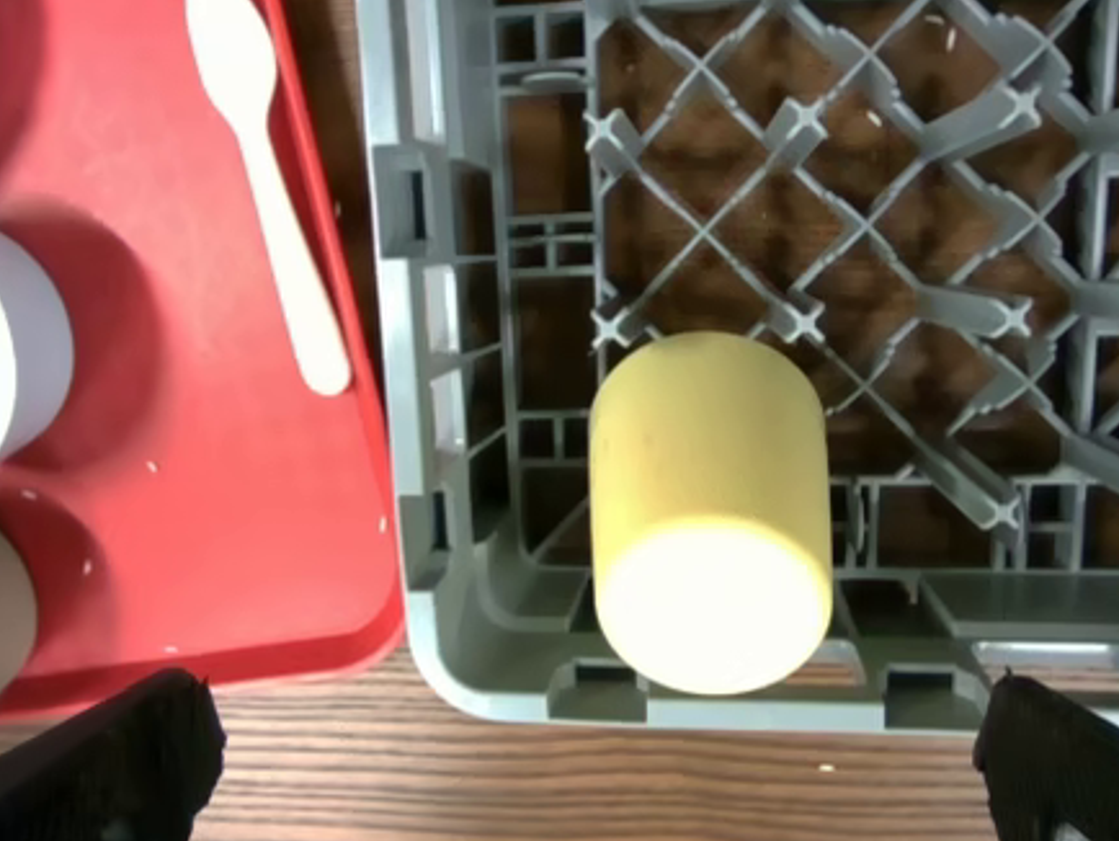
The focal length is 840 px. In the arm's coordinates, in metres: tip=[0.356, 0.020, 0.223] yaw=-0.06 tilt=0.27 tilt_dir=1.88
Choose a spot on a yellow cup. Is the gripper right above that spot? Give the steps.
Yellow cup: at (707, 421)
Spot straight below the gripper: (640, 475)
Offset right in the image ≈ 0.016 m
Offset up in the image ≈ 0.012 m
Image right, in the arm's axes = (cos(yaw), sin(yaw)) = (cos(-0.06), sin(-0.06)) = (0.998, -0.060)
Image up, in the arm's axes = (-sin(yaw), cos(yaw)) = (0.060, 0.998)
Move = offset right × image right + offset up × image up = 0.016 × (0.998, -0.060) + 0.012 × (0.060, 0.998) = (0.017, 0.011) m
Goal = tip + move = (0.356, 0.020) + (0.017, 0.011) = (0.373, 0.031) m
Length of the move = √(0.017² + 0.011²) = 0.02025 m
Lined up (within 0.02 m)? 0.02025 ≥ 0.02, so no
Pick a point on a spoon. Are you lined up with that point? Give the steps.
Spoon: at (230, 37)
Spot straight below the gripper: (640, 475)
Offset right in the image ≈ -0.159 m
Offset up in the image ≈ 0.131 m
Image right, in the arm's axes = (cos(yaw), sin(yaw)) = (cos(-0.06), sin(-0.06)) = (0.998, -0.060)
Image up, in the arm's axes = (-sin(yaw), cos(yaw)) = (0.060, 0.998)
Move = offset right × image right + offset up × image up = -0.159 × (0.998, -0.060) + 0.131 × (0.060, 0.998) = (-0.151, 0.140) m
Goal = tip + move = (0.356, 0.020) + (-0.151, 0.140) = (0.205, 0.160) m
Length of the move = √((-0.151)² + 0.140²) = 0.206 m
Lined up (within 0.02 m)? 0.206 ≥ 0.02, so no
